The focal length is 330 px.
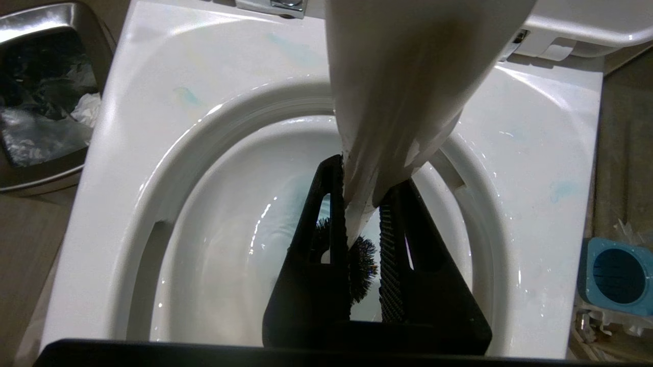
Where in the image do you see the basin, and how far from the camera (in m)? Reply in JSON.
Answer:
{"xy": [214, 245], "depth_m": 0.342}

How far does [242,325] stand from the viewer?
1.147 feet

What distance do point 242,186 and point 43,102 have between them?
35.6cm

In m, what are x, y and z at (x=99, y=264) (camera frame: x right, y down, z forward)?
(-0.159, 0.058, 0.229)

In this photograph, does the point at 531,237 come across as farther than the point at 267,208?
No

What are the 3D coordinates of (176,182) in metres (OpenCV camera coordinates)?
(-0.122, 0.000, 0.268)

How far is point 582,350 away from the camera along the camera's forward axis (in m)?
0.584

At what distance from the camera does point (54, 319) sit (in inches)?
8.68

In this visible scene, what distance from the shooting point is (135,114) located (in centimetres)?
25.1

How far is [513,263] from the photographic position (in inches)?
9.59

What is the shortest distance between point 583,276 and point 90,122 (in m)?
0.784

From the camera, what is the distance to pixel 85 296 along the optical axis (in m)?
0.224

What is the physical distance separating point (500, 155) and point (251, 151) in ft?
0.730

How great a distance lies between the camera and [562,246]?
0.805ft

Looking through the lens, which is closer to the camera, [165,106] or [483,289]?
[165,106]

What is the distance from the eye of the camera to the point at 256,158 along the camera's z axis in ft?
1.102

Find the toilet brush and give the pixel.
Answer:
[398,92]

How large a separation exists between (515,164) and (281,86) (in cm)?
19.5

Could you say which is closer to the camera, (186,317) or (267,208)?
(186,317)

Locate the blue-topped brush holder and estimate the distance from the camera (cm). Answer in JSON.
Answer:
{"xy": [617, 276], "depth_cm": 48.3}
